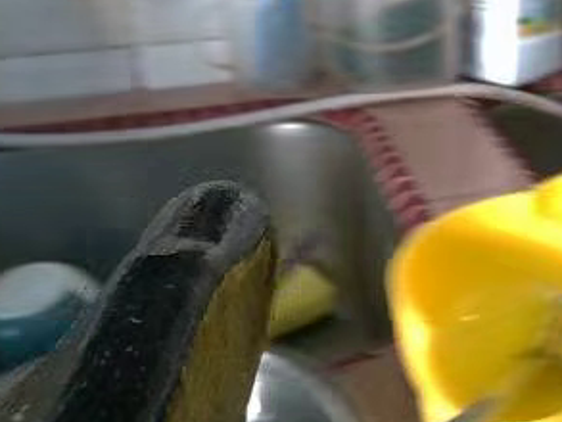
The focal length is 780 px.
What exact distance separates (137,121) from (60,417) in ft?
1.836

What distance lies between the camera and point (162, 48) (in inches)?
26.18

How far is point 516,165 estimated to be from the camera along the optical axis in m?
0.458

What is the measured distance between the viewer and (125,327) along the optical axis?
0.070m

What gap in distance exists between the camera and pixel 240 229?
9.0cm

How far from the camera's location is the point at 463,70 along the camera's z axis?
2.016 ft

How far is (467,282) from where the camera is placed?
0.893ft

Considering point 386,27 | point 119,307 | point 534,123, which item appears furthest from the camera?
point 534,123

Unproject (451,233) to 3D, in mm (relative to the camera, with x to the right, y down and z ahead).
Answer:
(62, 8, 276)

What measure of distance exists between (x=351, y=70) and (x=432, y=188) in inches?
6.31

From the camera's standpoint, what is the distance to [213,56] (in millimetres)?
668

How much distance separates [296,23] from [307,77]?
0.045m

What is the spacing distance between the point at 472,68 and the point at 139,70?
282 mm

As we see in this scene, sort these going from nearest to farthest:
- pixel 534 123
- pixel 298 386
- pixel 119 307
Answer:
pixel 119 307
pixel 298 386
pixel 534 123

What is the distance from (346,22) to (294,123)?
89 mm

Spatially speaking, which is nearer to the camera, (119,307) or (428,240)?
(119,307)

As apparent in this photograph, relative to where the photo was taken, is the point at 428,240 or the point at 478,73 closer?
the point at 428,240

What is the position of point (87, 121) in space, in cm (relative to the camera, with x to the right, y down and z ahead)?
(-14.7, -7.0, 61.7)

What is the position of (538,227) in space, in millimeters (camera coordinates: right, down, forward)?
(99, 6, 287)

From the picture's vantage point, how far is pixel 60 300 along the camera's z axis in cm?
51.0

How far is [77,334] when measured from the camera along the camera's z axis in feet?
0.236
